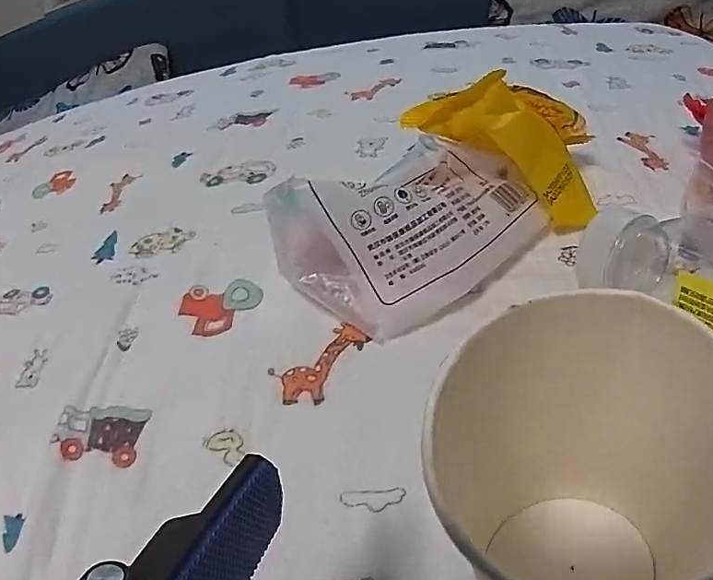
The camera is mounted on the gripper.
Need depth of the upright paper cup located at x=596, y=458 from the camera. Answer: Its depth is about 13.5cm.
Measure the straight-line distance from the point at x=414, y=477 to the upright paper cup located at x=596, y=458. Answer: approx 6.7cm
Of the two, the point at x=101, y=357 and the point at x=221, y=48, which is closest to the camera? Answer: The point at x=101, y=357, by the look of it.
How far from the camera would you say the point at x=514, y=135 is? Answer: Around 24.0cm.
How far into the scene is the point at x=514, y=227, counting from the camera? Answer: Around 24.7cm.
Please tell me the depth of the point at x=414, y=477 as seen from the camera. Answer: It's roughly 18.3cm from the lens.
